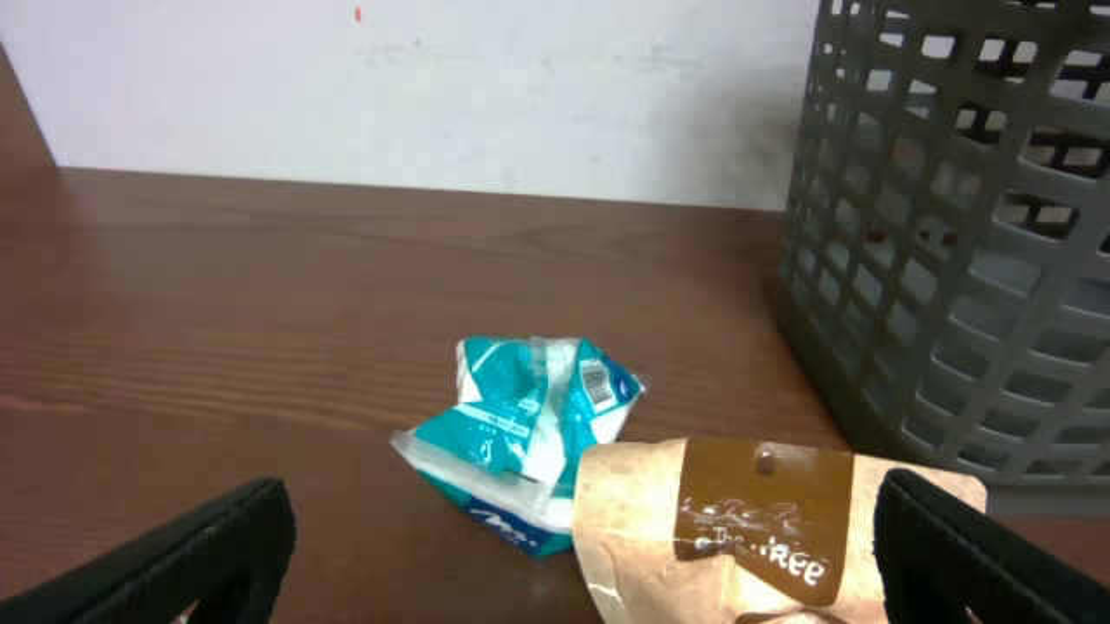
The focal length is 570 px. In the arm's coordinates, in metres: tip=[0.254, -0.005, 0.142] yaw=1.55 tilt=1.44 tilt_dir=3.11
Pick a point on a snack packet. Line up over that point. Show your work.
Snack packet: pixel (548, 396)
Spot straight below the gripper: below the image
Error right in the image: about 0.001 m
Error up in the image: about 0.143 m
Image right, in the arm's axes = (cos(yaw), sin(yaw)) = (cos(1.55), sin(1.55)) = (0.021, 1.000)
Image up, in the arm's axes = (-sin(yaw), cos(yaw)) = (-1.000, 0.021)
Move = error right * image right + error up * image up = 0.001 * (0.021, 1.000) + 0.143 * (-1.000, 0.021) = (-0.143, 0.004) m
Target = tip + move = (0.254, -0.005) + (-0.143, 0.004) = (0.111, -0.001) m
Length of the move = sqrt((-0.143)^2 + 0.004^2) = 0.143 m
Lined up before the move (within 0.02 m)? 0.143 >= 0.02, so no
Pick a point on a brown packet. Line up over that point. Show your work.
Brown packet: pixel (722, 529)
Spot straight below the gripper: below the image
Error right in the image: about 0.073 m
Error up in the image: about 0.081 m
Image right, in the arm's axes = (cos(yaw), sin(yaw)) = (cos(1.55), sin(1.55)) = (0.021, 1.000)
Image up, in the arm's axes = (-sin(yaw), cos(yaw)) = (-1.000, 0.021)
Move = error right * image right + error up * image up = 0.073 * (0.021, 1.000) + 0.081 * (-1.000, 0.021) = (-0.079, 0.075) m
Target = tip + move = (0.254, -0.005) + (-0.079, 0.075) = (0.175, 0.070) m
Length of the move = sqrt((-0.079)^2 + 0.075^2) = 0.109 m
Lined up before the move (within 0.02 m)? 0.109 >= 0.02, so no
